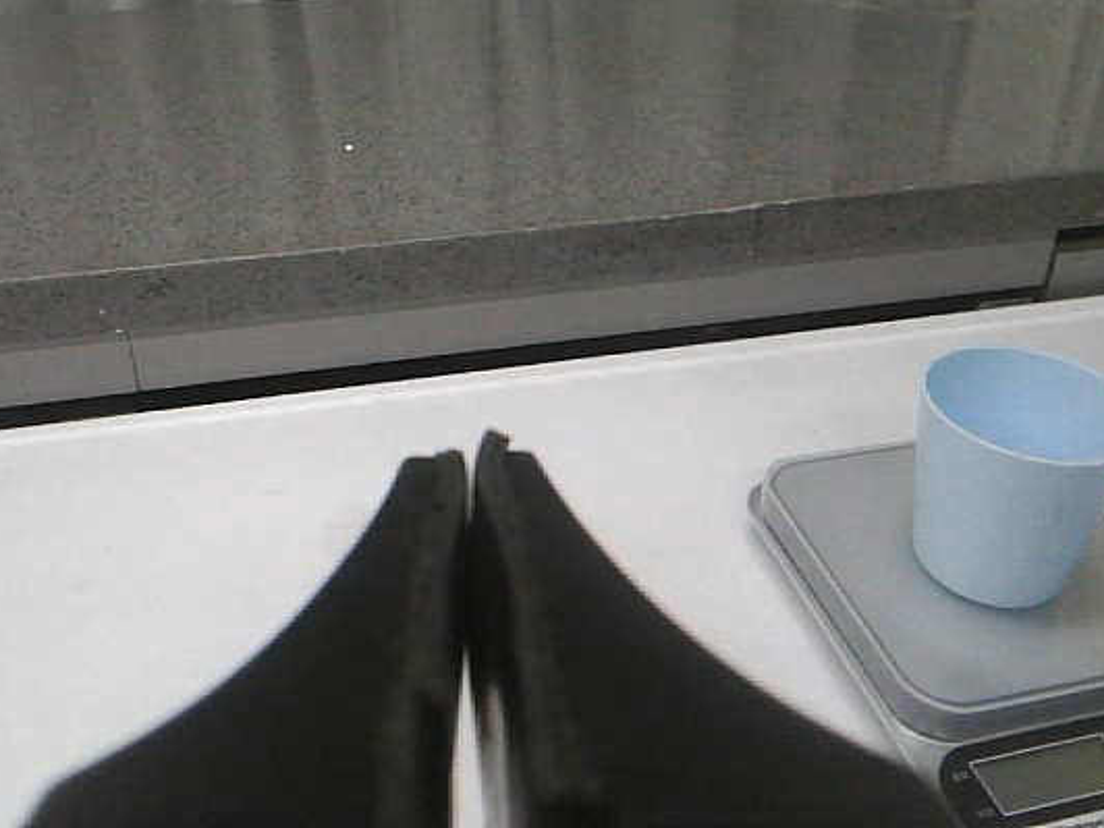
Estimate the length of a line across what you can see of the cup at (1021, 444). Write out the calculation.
Actual size ≈ 10.2 cm
Opposite edges: (1016, 609), (1025, 350)
Size in pixels = sqrt((1025 - 1016)^2 + (609 - 350)^2) = 259 px
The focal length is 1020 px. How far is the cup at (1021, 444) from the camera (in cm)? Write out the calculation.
Distance = focal length * actual size / size in pixels = 1020 * 10.2 / 259 = 40.2 cm
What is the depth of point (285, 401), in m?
0.610
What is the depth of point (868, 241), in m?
0.632
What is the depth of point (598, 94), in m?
0.798
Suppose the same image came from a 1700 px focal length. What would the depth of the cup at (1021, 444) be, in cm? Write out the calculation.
Distance = focal length * actual size / size in pixels = 1700 * 10.2 / 259 = 66.9 cm
